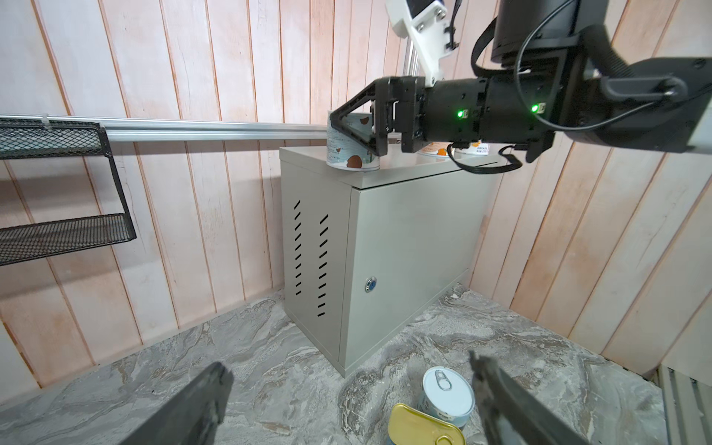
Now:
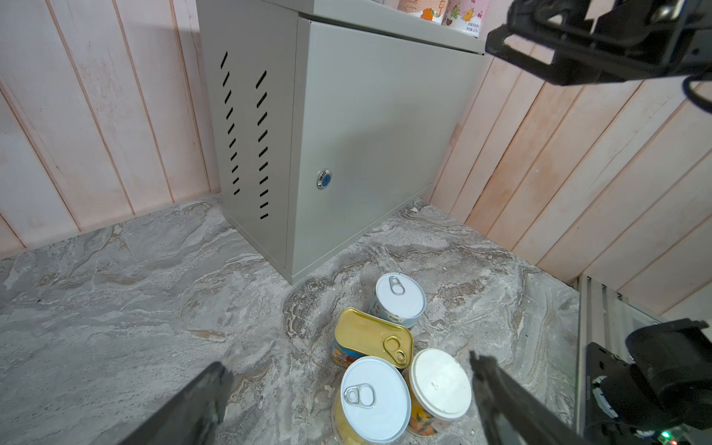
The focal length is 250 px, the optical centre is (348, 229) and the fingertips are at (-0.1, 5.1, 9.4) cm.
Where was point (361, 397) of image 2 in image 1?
out of view
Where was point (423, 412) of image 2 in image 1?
out of view
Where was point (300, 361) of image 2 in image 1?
out of view
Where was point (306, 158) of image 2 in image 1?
[357, 273]
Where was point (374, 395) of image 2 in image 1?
out of view
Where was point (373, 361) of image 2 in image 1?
out of view
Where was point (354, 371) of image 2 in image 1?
out of view
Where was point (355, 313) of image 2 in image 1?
[406, 409]
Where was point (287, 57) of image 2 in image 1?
[344, 208]
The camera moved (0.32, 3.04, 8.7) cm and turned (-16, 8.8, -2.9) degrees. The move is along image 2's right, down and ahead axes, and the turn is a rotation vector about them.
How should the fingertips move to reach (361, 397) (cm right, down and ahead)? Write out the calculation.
In image 1: out of view, so can't triangulate
Estimated depth ≈ 25.8 cm
Right of the camera ≈ 1.3 cm
Down from the camera ≈ 16.2 cm
Offset = (right, down, depth) − fingertips = (1.3, 16.2, 25.8) − (-0.1, 5.1, 9.4) = (1.4, 11.1, 16.4) cm
Would the fingertips close on that exact spot? no
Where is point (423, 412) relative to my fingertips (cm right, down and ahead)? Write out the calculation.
In image 1: out of view, so can't triangulate
Estimated depth ≈ 26.2 cm
Right of the camera ≈ 7.9 cm
Down from the camera ≈ 18.0 cm
Offset = (right, down, depth) − fingertips = (7.9, 18.0, 26.2) − (-0.1, 5.1, 9.4) = (8.0, 12.9, 16.8) cm
Would the fingertips close on that exact spot? no
